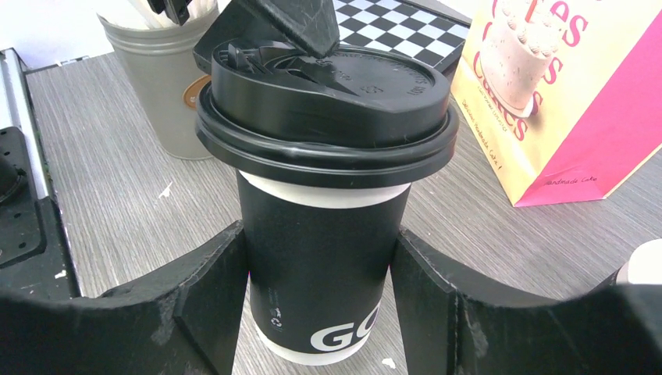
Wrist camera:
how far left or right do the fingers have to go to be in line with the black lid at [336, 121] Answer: right by 0.5 centimeters
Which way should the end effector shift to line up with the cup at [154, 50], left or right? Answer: left
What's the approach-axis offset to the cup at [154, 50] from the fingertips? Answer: 19.4 centimeters
